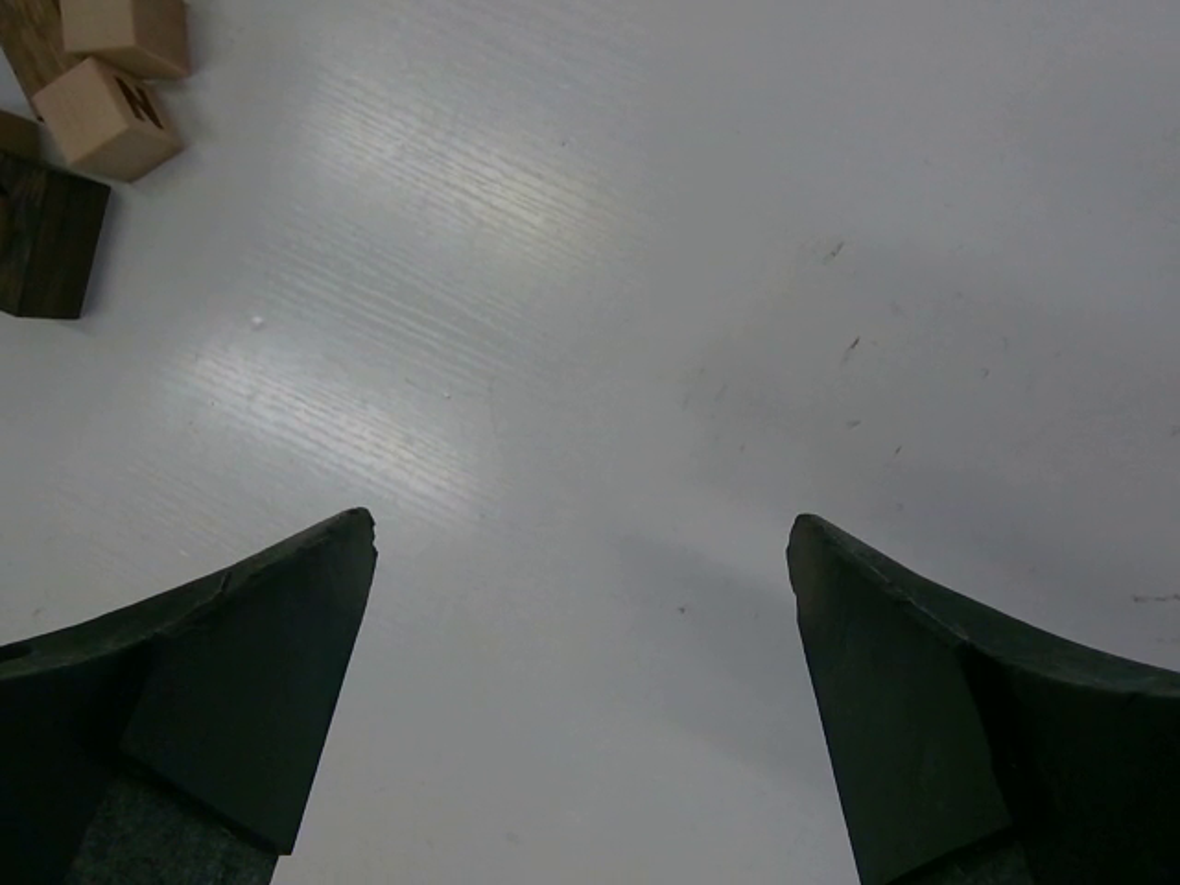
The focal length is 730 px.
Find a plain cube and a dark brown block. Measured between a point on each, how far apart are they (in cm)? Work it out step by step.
Plain cube: at (107, 124), depth ≈ 26.6 cm
Dark brown block: at (50, 211), depth ≈ 27.8 cm
Difference across the image ≈ 4.2 cm
Depth difference = 27.8 − 26.6 = 1.2 cm
Total distance = √(difference across the image² + depth difference²) = √(4.2² + 1.2²) = 4.4 cm
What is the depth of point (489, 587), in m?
0.303
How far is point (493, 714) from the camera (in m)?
0.310
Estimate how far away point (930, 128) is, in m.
0.261
